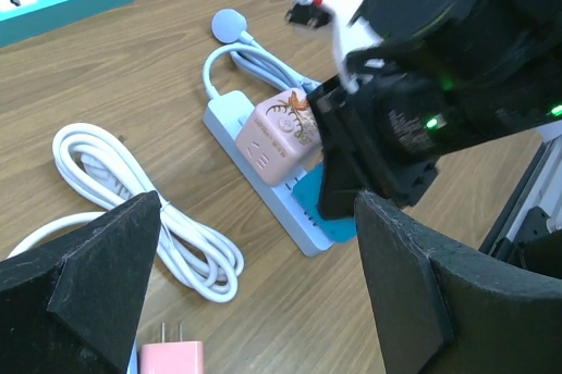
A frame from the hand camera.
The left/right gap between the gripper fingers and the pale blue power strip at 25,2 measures 21.0 cm left.
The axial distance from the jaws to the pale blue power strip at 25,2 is 25.3 cm.
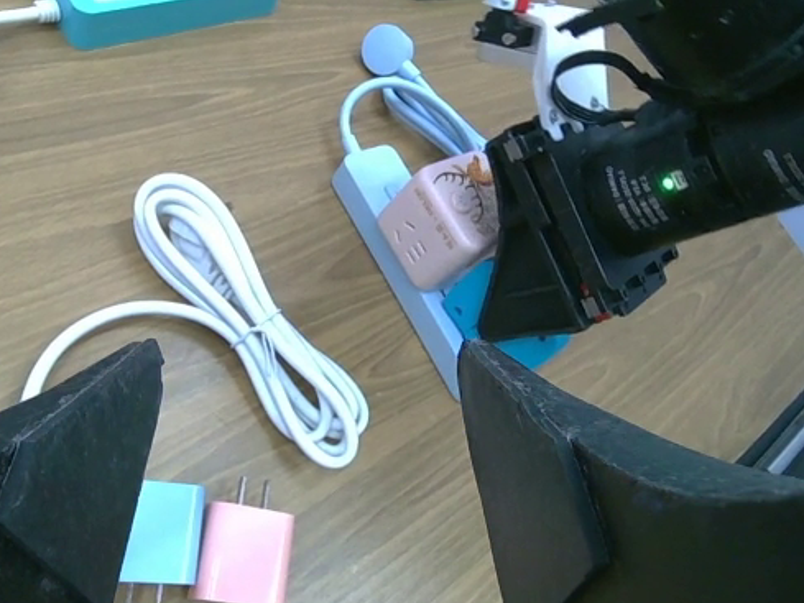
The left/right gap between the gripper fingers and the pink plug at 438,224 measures 6.2 cm right.
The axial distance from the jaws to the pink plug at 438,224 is 16.2 cm.
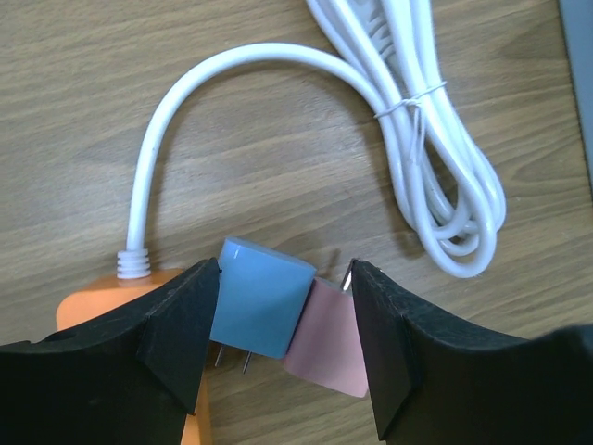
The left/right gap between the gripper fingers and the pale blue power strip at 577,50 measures 15.3 cm right.
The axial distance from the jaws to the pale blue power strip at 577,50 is 11.0 cm.
